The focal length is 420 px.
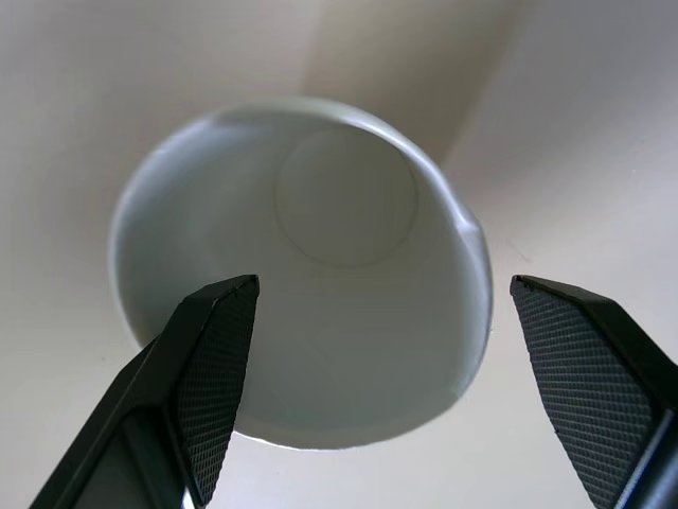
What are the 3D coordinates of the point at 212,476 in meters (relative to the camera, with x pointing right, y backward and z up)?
(-0.022, -0.073, -0.039)

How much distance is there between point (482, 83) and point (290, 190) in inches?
3.16

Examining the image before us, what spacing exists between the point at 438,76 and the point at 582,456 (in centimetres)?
12.7

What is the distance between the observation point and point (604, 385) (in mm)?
69

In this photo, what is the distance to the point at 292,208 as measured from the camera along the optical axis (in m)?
0.158

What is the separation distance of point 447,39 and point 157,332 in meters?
0.133

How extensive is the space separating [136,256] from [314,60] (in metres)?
0.104

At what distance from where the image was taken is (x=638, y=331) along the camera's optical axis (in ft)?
0.230

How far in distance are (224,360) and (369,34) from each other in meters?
0.124

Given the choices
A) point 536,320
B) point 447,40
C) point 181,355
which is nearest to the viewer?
point 181,355

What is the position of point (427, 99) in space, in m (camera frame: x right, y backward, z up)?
(0.033, -0.153, 0.058)

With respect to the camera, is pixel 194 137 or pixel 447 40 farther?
pixel 447 40

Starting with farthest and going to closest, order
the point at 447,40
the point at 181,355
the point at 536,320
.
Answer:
the point at 447,40
the point at 536,320
the point at 181,355

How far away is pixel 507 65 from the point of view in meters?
0.148

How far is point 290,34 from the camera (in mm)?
148

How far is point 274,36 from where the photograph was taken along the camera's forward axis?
149 mm

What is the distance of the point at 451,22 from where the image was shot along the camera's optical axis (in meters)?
0.144

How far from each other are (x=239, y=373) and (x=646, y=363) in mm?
72

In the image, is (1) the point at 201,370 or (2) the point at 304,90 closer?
(1) the point at 201,370

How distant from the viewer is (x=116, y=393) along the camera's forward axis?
61 mm

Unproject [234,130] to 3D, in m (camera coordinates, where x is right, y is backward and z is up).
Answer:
(-0.021, -0.083, 0.025)

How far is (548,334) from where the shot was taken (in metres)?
0.087
